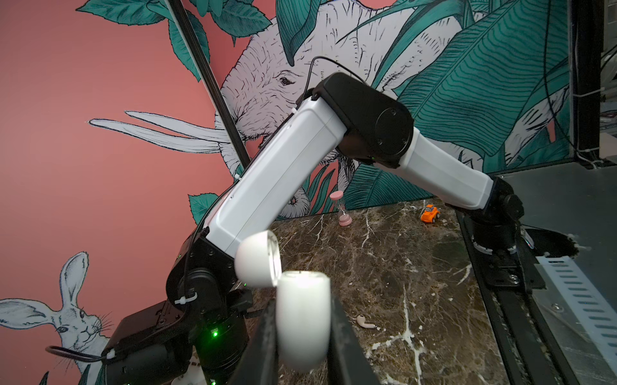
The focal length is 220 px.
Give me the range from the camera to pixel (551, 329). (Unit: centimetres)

About 28.5 centimetres.

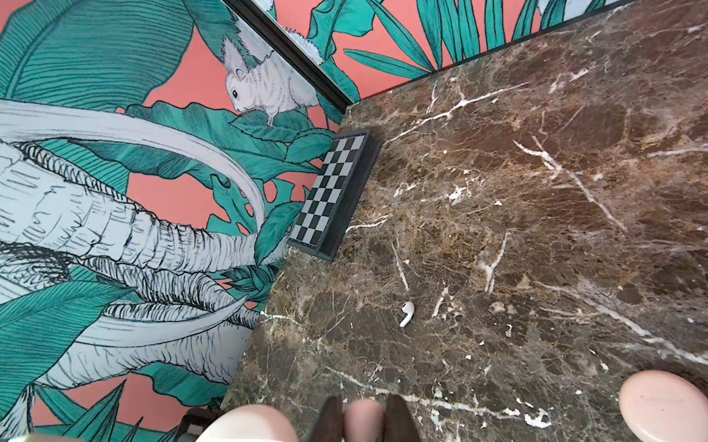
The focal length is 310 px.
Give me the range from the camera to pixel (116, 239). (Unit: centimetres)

About 56.3 centimetres.

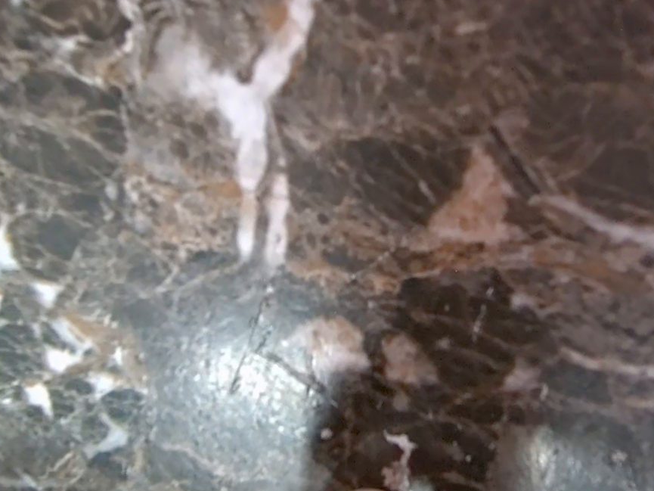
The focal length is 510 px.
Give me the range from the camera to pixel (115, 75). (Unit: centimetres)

About 8.9 centimetres.

